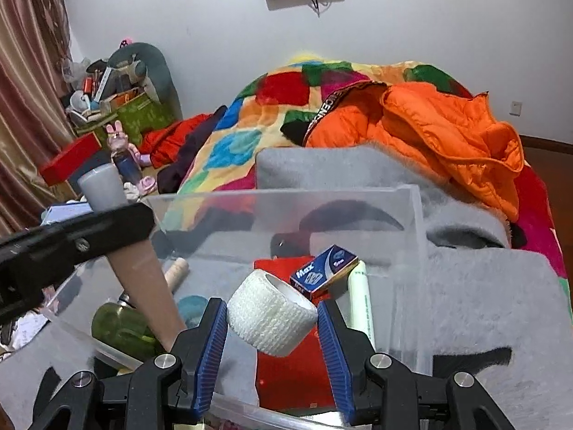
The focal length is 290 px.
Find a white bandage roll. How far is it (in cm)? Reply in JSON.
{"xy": [268, 312], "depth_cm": 11.0}
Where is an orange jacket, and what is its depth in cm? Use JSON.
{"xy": [450, 135], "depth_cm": 32.2}
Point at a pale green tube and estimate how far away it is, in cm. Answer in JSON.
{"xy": [358, 283], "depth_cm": 19.9}
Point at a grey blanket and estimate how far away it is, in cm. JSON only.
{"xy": [491, 296], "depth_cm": 16.6}
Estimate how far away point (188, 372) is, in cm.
7.3
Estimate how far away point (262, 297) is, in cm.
11.2
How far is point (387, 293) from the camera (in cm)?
20.6
